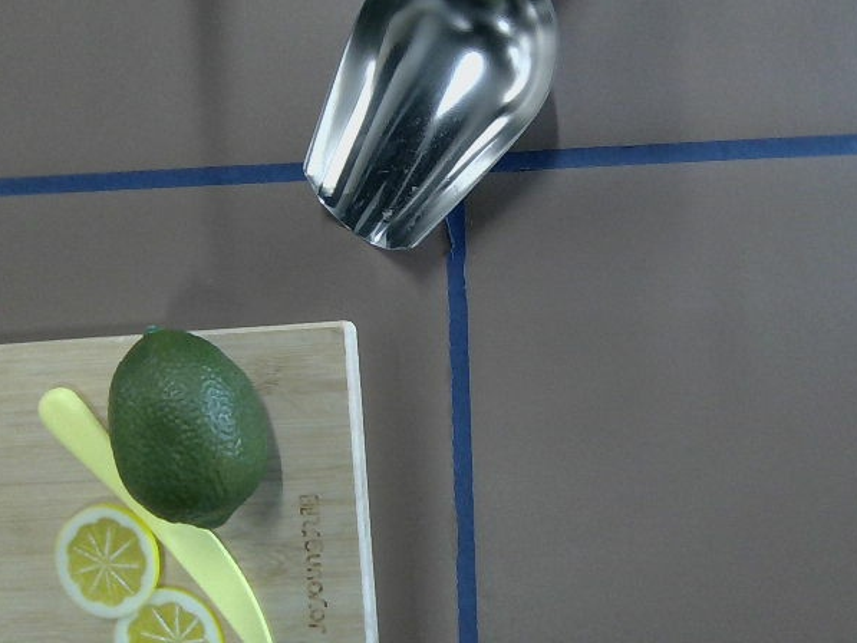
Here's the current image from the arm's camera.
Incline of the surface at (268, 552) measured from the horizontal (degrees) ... 2
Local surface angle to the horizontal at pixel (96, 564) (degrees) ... 6
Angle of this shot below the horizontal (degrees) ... 83
